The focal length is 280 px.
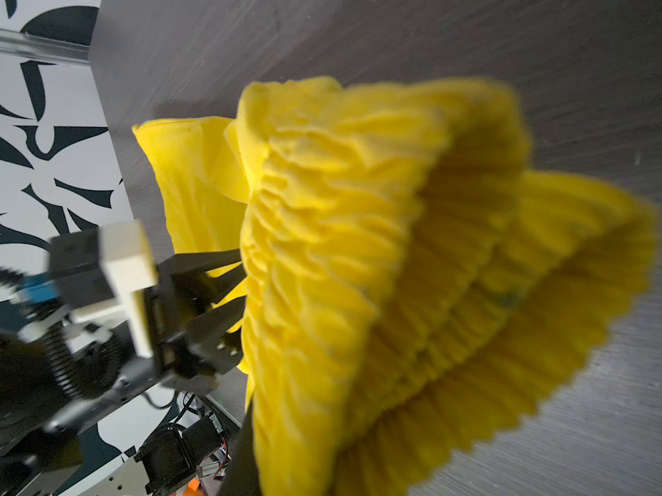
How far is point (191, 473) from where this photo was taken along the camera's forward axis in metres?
0.457

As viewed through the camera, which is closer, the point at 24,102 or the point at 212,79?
the point at 212,79

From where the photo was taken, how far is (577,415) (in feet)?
0.508

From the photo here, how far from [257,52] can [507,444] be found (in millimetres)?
328

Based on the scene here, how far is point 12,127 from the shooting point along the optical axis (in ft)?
1.709

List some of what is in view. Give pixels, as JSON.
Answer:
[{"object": "yellow shorts", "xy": [353, 257]}]

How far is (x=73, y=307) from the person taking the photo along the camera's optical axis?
0.141 m

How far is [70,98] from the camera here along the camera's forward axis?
0.592 metres

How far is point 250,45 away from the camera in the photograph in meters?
0.242

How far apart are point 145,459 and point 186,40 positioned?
0.571 m

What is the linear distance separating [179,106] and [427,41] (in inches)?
12.86

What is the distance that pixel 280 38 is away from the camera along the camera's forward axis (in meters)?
0.219

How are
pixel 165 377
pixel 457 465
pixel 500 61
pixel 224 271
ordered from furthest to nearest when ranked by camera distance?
pixel 224 271 > pixel 457 465 > pixel 165 377 > pixel 500 61

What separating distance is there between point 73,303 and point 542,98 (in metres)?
0.251

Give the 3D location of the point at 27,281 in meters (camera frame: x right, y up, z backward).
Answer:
(-0.165, -0.017, -0.135)

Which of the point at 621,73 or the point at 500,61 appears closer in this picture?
the point at 621,73

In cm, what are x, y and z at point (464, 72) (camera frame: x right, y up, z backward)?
(6.7, 8.4, -15.0)

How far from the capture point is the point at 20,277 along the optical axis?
0.136m
